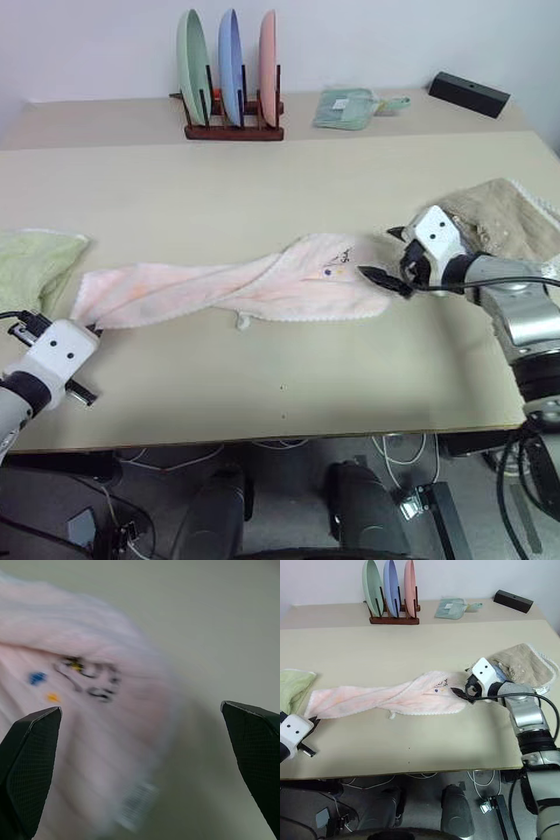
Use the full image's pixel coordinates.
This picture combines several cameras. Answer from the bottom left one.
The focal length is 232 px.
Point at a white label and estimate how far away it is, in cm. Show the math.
Position in the image: (136, 801)
Edges: (125, 828), (149, 784)
Size in the image = sqrt((149 - 125)^2 + (828 - 784)^2) = 50 px
Actual size: about 2.2 cm
Distance from the camera = focal length * actual size / size in the image = 232 * 2.2 / 50 = 10.2 cm
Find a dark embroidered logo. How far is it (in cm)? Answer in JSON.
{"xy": [88, 677], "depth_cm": 14.7}
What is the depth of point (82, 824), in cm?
9.5
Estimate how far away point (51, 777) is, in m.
0.09
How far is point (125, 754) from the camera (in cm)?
11.7
